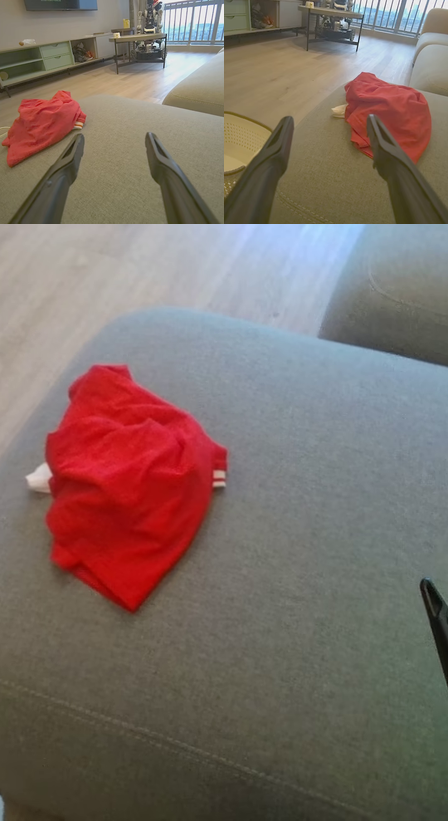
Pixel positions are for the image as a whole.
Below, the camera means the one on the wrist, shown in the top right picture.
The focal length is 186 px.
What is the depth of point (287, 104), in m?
1.128
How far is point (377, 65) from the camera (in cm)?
205.6
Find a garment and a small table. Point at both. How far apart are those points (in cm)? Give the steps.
Garment: pixel (389, 112), depth ≈ 29.4 cm
Small table: pixel (332, 12), depth ≈ 202.6 cm
Gap across the image ≈ 103.8 cm
Depth gap = 202.6 - 29.4 = 173.2 cm
Distance = √(gap across the image² + depth gap²) = √(103.8² + 173.2²) = 201.9 cm
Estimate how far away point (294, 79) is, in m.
1.449
